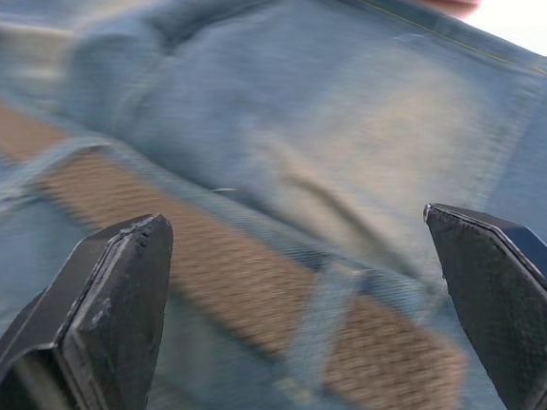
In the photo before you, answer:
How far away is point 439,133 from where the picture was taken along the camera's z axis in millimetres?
199

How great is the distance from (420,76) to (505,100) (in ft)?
0.161

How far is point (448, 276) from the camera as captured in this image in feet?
0.316

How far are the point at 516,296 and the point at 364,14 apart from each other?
0.730ft

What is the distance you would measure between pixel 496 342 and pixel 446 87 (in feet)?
0.585

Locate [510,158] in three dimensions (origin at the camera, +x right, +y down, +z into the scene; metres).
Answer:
(0.124, -0.024, 0.194)

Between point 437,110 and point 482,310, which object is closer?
point 482,310

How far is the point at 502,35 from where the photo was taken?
241 millimetres

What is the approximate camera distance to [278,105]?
0.635ft

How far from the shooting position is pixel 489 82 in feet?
0.710

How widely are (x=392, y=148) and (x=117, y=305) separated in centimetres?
16.1

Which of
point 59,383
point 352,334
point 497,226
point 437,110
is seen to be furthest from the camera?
point 437,110

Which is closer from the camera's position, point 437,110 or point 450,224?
point 450,224

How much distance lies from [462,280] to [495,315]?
0.013m

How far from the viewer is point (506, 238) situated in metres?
0.073

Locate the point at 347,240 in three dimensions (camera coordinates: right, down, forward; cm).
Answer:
(2.8, 1.3, 14.3)

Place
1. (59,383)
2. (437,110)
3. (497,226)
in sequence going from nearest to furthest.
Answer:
(59,383) < (497,226) < (437,110)

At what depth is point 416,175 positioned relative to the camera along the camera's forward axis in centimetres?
18.4

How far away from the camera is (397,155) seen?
190mm

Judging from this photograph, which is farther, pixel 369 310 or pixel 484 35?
pixel 484 35

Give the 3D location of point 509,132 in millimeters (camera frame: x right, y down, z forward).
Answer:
(129, -39, 202)

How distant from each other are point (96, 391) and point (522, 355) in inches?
2.90

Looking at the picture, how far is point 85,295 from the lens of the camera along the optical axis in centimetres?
6.1
